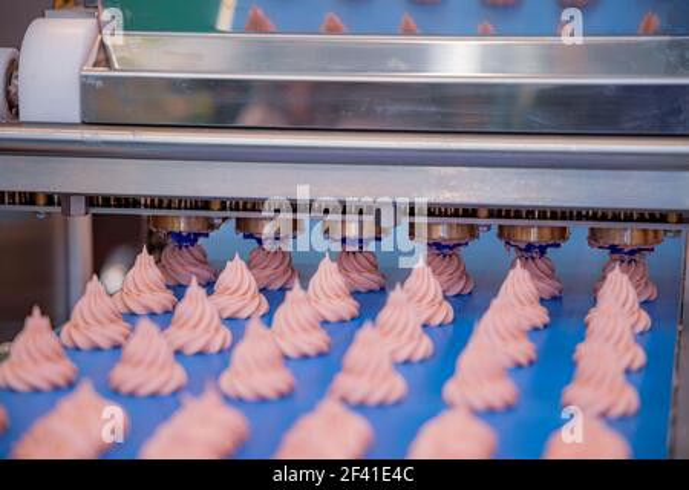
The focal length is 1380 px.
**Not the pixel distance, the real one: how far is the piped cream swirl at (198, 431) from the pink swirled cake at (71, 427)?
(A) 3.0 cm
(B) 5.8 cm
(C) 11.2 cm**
B

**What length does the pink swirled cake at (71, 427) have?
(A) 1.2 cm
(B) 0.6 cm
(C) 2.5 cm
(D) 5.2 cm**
D

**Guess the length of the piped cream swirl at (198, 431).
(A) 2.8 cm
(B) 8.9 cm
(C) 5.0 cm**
C

